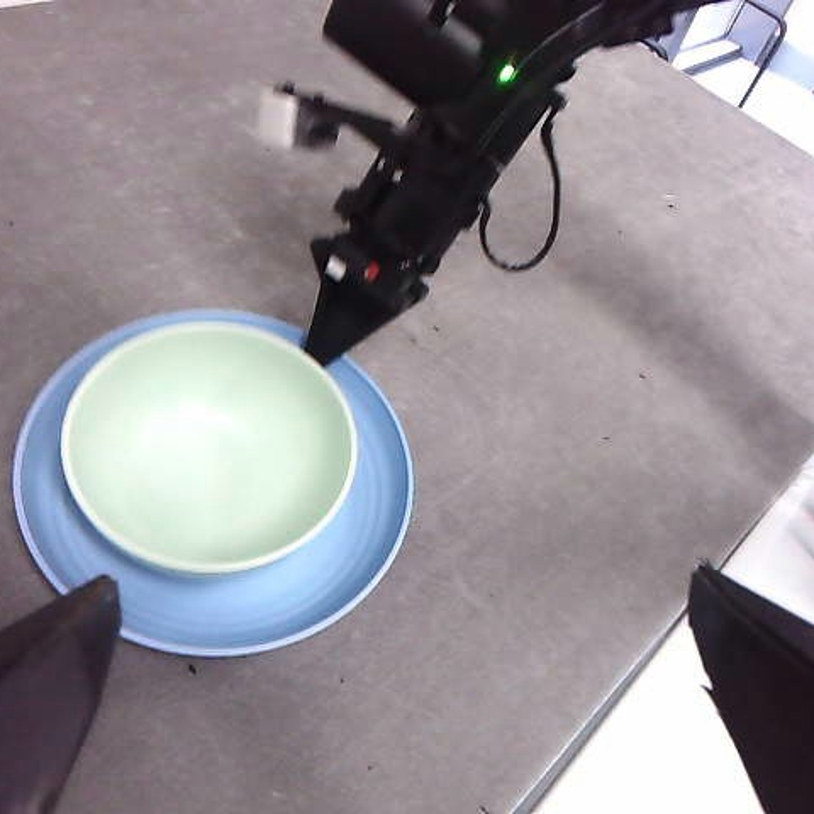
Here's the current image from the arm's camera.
the blue plate at (370, 511) side relative to gripper (left/right): left
green bowl visible: yes
